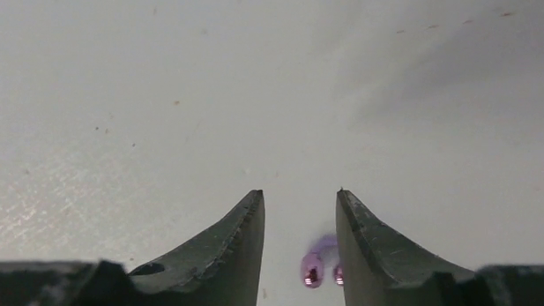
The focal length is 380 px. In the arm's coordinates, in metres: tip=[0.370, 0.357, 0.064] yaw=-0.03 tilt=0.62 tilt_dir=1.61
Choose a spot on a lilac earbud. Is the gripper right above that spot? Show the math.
Lilac earbud: at (312, 264)
Where the gripper would land: (304, 165)
Gap right in the image ~ 0.005 m
Gap up in the image ~ -0.059 m
Image right, in the arm's axes = (cos(yaw), sin(yaw)) = (cos(-0.03), sin(-0.03)) = (1.000, -0.030)
Image up, in the arm's axes = (-sin(yaw), cos(yaw)) = (0.030, 1.000)
Move = gap right * image right + gap up * image up = 0.005 * (1.000, -0.030) + (-0.059) * (0.030, 1.000) = (0.003, -0.059) m
Target = tip + move = (0.370, 0.357) + (0.003, -0.059) = (0.373, 0.298) m
Length of the move = sqrt(0.003**2 + (-0.059)**2) = 0.059 m
Lined up (within 0.02 m)? 0.059 >= 0.02, so no
